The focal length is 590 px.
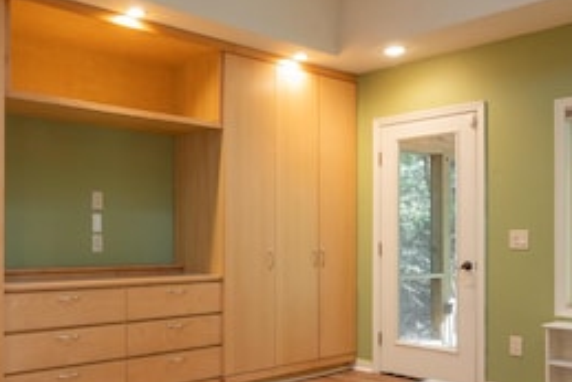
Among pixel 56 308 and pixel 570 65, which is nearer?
pixel 56 308

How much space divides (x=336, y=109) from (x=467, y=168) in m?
1.16

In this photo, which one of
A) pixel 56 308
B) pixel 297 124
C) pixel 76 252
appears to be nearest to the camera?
pixel 56 308

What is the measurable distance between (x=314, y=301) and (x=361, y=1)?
2.31 meters

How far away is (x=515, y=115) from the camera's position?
4497mm

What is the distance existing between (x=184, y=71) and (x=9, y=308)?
2.33m

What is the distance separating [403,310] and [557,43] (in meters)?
2.21

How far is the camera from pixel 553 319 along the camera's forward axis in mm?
4226

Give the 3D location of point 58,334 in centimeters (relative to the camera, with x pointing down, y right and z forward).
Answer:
(84, -133, 325)

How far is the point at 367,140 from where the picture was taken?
526 centimetres

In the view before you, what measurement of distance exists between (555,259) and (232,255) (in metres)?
2.15

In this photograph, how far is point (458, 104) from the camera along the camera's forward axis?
4752 millimetres

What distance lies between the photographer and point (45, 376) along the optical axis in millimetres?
3155

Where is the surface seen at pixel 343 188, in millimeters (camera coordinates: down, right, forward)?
(0, 445, 5154)

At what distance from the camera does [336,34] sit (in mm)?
4686

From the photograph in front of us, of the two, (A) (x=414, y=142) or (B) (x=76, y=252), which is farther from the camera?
(A) (x=414, y=142)

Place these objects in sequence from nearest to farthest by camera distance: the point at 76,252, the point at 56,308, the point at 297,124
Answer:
the point at 56,308 < the point at 76,252 < the point at 297,124

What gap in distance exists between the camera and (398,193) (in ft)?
16.5

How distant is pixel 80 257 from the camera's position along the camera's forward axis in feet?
13.2

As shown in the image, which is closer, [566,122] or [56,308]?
[56,308]

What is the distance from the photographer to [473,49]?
15.5ft

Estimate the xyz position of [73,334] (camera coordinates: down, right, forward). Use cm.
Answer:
(85, -127, 332)

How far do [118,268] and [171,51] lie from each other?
64.4 inches
